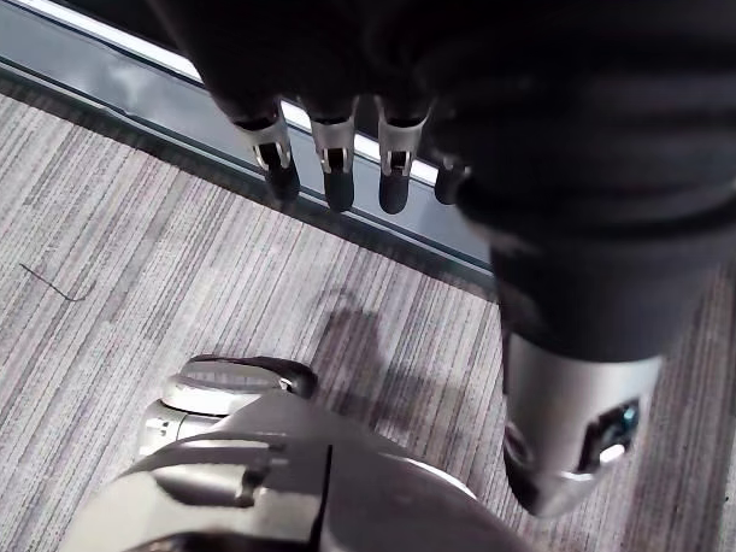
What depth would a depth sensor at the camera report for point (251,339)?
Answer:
~21.9 inches
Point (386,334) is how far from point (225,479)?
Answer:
~17.8 inches
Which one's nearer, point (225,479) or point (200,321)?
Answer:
point (225,479)
